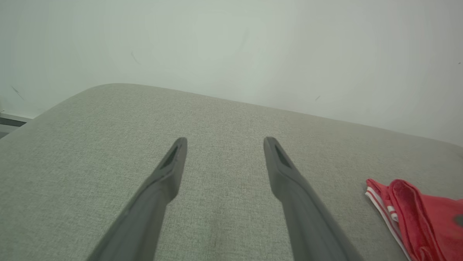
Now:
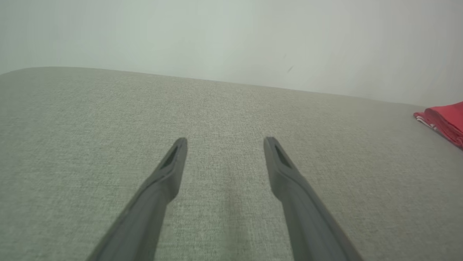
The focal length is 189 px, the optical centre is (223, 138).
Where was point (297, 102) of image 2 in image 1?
[322, 128]
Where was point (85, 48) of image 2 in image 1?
[152, 69]
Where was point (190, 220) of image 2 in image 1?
[250, 197]
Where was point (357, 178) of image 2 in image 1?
[365, 189]
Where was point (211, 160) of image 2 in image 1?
[260, 164]
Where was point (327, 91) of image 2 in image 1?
[351, 120]
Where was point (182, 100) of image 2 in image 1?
[234, 119]
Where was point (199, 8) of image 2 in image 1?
[245, 45]
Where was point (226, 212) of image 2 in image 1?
[272, 196]
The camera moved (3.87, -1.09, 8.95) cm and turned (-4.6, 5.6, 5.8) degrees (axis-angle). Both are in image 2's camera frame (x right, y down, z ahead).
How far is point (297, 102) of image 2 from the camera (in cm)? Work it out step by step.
Match in image 1: (322, 128)
Lens distortion: small
Corrected for the turn = (322, 128) rotated by (4.6, -5.6, -5.8) degrees = (298, 105)
Parallax in y = 105 - 102 = 3 px, too small to triangulate
Depth ≈ 32.2 cm
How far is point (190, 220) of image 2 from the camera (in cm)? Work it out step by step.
Match in image 1: (250, 197)
Lens distortion: small
Corrected for the turn = (250, 197) rotated by (4.6, -5.6, -5.8) degrees = (236, 178)
Parallax in x = 236 - 190 = 46 px
Pixels from centre = 236 - 223 = 13 px
Depth = (focal length · move right - pixels from centre · move ahead) / parallax = (189 · 3.87 - 13 · 8.95) / 46 = (731.43 - 116.35) / 46 = 615.08 / 46 = 13.4 cm
